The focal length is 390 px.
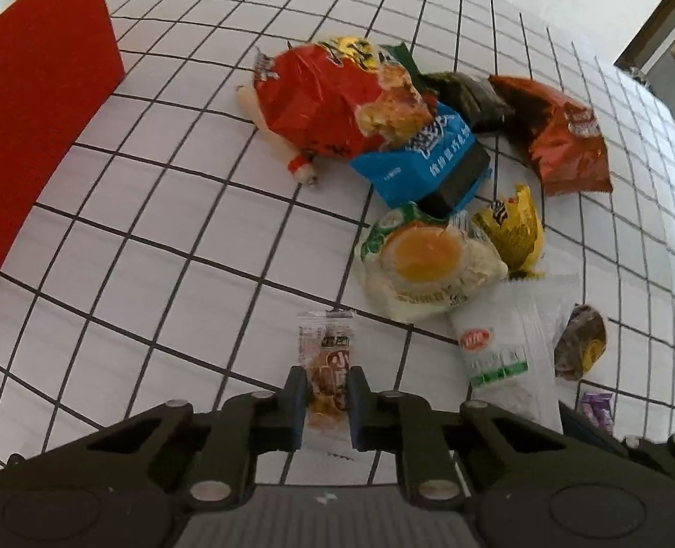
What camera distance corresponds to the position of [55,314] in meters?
0.158

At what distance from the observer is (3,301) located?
6.03 inches

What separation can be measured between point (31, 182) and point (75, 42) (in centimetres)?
8.5

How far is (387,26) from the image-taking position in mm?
280

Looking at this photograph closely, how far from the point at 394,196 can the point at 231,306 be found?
0.094 metres

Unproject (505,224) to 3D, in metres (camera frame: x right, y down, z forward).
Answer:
(0.085, -0.025, 0.183)

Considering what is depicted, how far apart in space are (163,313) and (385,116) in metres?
0.136

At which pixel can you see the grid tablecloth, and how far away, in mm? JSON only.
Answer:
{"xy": [163, 249], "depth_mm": 180}

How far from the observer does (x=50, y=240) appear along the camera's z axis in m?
0.170

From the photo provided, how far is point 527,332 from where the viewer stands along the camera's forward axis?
0.159 m

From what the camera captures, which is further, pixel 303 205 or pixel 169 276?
pixel 303 205

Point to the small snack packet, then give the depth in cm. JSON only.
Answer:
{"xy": [328, 368], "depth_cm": 13.1}

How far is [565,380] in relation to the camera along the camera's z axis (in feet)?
0.623

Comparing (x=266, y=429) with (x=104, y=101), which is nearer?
(x=266, y=429)

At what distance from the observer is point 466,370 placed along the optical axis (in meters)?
0.183

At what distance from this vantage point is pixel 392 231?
0.178m

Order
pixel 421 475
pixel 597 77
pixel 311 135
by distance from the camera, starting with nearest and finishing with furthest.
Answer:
pixel 421 475 < pixel 311 135 < pixel 597 77

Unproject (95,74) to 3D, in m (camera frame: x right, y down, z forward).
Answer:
(-0.151, -0.128, 0.188)

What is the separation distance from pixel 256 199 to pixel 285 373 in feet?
0.297
